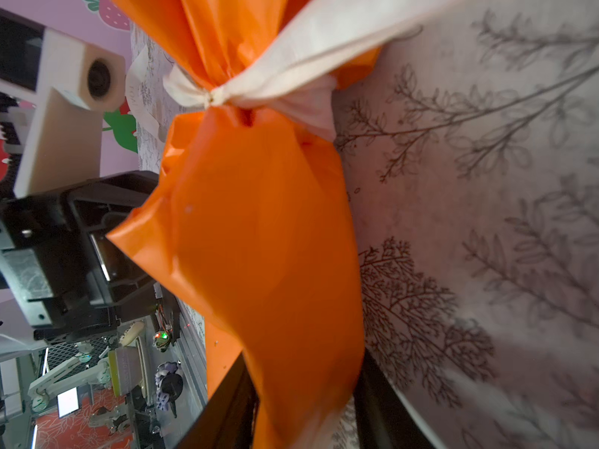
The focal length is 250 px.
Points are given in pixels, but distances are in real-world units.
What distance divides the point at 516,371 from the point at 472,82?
0.072 meters

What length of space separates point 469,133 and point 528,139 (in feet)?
0.042

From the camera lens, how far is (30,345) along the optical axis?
1.059 feet

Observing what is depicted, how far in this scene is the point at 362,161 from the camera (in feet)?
0.313

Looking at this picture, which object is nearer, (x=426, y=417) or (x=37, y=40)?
(x=426, y=417)

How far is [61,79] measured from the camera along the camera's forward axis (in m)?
0.132

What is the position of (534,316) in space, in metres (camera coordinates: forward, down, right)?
(0.061, 0.021, 0.057)

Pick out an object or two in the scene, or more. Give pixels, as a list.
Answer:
- orange paper (268, 272)

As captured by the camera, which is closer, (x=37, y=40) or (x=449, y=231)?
(x=449, y=231)

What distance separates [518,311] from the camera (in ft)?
0.207

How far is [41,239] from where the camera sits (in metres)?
0.134

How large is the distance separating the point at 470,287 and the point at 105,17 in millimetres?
753

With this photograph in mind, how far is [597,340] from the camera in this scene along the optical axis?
0.173 ft

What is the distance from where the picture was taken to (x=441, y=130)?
0.236 ft

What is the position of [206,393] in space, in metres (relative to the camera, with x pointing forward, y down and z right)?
(0.307, 0.188, -0.111)

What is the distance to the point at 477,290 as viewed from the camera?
7.0 cm

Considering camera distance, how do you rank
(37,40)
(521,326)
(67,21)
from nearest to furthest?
(521,326), (37,40), (67,21)

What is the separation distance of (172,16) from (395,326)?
0.367 ft
